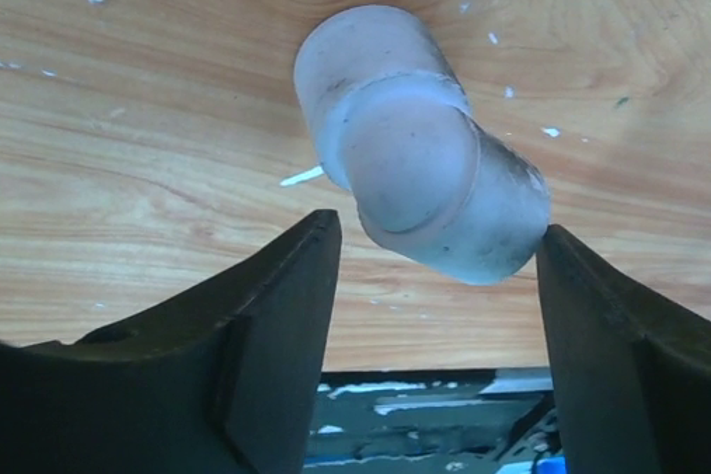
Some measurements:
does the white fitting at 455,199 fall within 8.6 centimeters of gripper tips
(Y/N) Y
